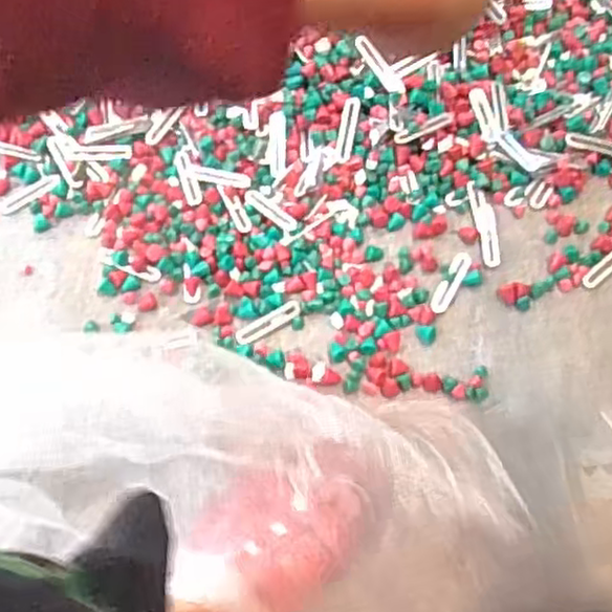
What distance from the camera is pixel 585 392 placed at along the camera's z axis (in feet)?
1.909

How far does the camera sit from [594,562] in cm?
52.1

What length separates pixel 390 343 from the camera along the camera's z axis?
60.7cm

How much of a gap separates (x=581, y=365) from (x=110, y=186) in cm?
43.2

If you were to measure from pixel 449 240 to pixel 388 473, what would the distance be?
0.930ft

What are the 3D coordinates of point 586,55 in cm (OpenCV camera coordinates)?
(26.7, -23.9, 69.6)

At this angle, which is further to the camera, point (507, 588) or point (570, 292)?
point (570, 292)

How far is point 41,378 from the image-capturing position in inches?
23.03

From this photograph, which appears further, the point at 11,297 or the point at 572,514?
the point at 11,297

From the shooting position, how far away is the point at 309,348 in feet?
2.000

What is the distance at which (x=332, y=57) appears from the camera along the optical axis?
66.0cm

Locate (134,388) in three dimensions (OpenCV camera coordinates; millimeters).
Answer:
(-135, 64, 574)

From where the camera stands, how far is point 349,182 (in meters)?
0.659

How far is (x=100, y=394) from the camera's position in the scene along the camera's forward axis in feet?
1.882

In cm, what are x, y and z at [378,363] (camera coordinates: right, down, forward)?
(5.9, 4.6, 60.1)

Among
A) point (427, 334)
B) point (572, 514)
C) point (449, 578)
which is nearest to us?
point (449, 578)

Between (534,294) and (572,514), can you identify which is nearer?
(572,514)

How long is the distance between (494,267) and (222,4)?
551 millimetres

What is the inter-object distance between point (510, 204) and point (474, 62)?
0.453 feet

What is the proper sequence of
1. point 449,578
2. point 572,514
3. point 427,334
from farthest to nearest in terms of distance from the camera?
point 427,334 > point 572,514 > point 449,578

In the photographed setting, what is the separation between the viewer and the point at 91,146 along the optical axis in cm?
66.2

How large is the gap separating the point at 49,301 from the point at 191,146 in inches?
7.44

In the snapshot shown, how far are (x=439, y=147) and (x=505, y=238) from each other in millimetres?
101
